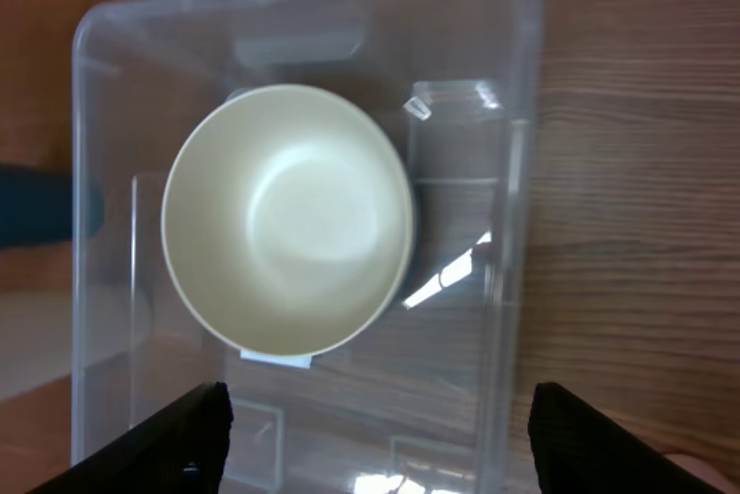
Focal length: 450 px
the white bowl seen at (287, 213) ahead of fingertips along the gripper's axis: 25 cm
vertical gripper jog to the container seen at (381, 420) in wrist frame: 21 cm down
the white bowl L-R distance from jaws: 7 cm to the left
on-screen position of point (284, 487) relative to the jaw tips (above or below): below
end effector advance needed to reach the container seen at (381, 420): 20 cm
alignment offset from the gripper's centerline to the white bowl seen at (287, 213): 7 cm to the left and 5 cm down
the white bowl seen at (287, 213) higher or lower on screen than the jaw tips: higher
